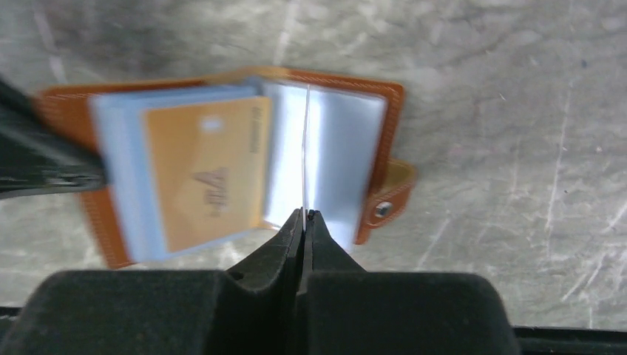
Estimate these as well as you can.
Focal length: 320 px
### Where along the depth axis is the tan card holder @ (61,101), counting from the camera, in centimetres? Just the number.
11.4

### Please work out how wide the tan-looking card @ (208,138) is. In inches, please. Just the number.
2.1

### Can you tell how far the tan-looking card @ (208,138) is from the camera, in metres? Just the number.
0.143

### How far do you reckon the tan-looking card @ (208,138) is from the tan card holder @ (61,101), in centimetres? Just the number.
5.3

